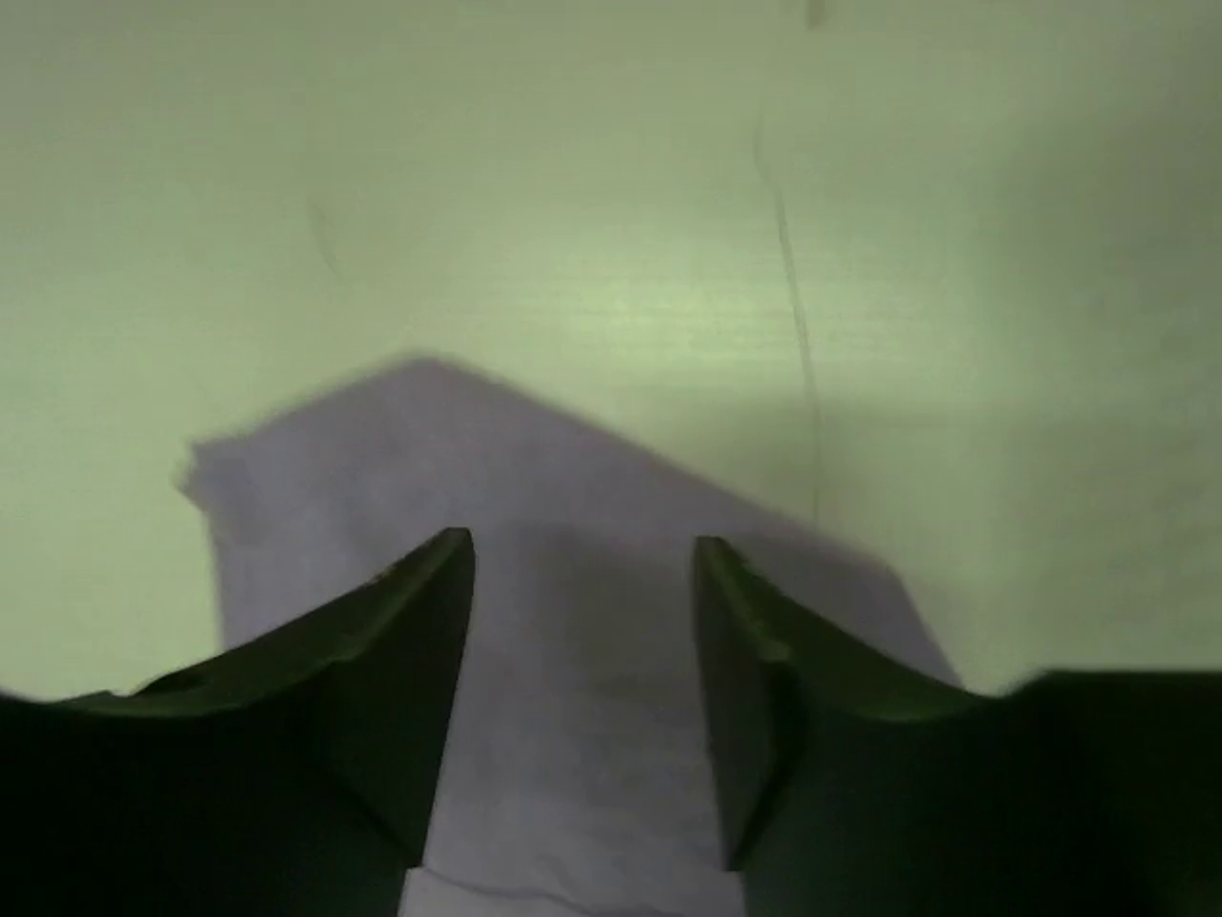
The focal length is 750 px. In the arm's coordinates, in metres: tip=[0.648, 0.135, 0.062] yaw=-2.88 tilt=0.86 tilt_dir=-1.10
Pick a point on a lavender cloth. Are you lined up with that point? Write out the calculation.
Lavender cloth: pixel (575, 797)
Going straight down, the gripper lands at: (622, 529)
Error right in the image: about -0.013 m
Error up in the image: about -0.072 m
Image right, in the arm's axes = (cos(yaw), sin(yaw)) = (cos(-2.88), sin(-2.88)) = (-0.966, -0.259)
Image up, in the arm's axes = (-sin(yaw), cos(yaw)) = (0.259, -0.966)
Move = error right * image right + error up * image up = -0.013 * (-0.966, -0.259) + (-0.072) * (0.259, -0.966) = (-0.006, 0.073) m
Goal = tip + move = (0.648, 0.135) + (-0.006, 0.073) = (0.642, 0.208) m
Distance to move = sqrt((-0.006)^2 + 0.073^2) = 0.073 m
Lined up (within 0.02 m)? 0.073 >= 0.02, so no
